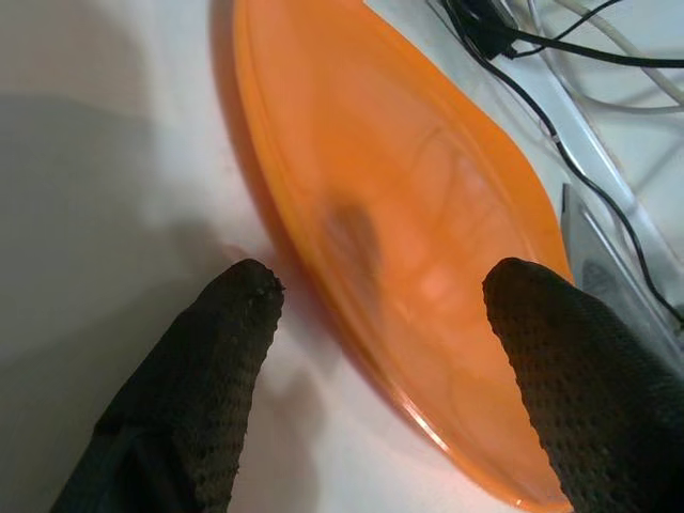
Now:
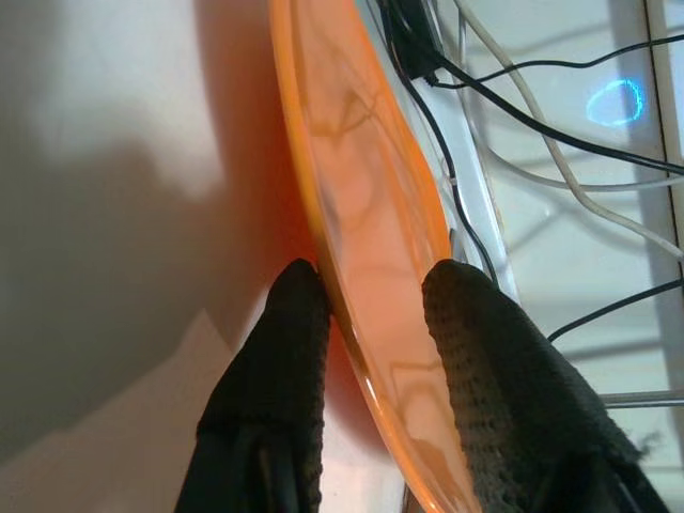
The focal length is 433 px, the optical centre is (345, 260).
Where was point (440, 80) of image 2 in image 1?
[519, 50]
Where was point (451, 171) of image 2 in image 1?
[551, 130]
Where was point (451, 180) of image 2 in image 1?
[553, 137]
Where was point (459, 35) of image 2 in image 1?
[527, 2]
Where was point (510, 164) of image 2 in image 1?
[613, 104]
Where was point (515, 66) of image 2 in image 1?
[593, 11]
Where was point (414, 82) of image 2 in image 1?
[493, 61]
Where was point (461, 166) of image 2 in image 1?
[560, 121]
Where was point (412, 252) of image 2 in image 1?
[522, 210]
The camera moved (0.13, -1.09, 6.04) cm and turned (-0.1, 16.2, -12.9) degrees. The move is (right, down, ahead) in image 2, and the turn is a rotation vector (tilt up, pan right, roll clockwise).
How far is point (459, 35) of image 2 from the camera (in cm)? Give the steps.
In image 1: (527, 2)
Lens distortion: small
Without the rotation = (527, 2) rotated by (0.1, -16.2, 12.9) degrees = (443, 54)
Shift in y = 54 - 35 = 19 px
Pixels from centre = 54 - 260 = -206 px
Depth = (focal length · move down - pixels from centre · move ahead) / shift = (433 · (-1.09) - (-206) · 6.04) / 19 = (-471.97 - (-1244.24)) / 19 = 772.27 / 19 = 40.6 cm
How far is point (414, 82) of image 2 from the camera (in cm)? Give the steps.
In image 1: (493, 61)
Lens distortion: small
Without the rotation = (493, 61) rotated by (0.1, -16.2, 12.9) degrees = (404, 95)
Shift in y = 95 - 82 = 13 px
Pixels from centre = 95 - 260 = -165 px
Depth = (focal length · move down - pixels from centre · move ahead) / shift = (433 · (-1.09) - (-165) · 6.04) / 13 = (-471.97 - (-996.6)) / 13 = 524.63 / 13 = 40.4 cm
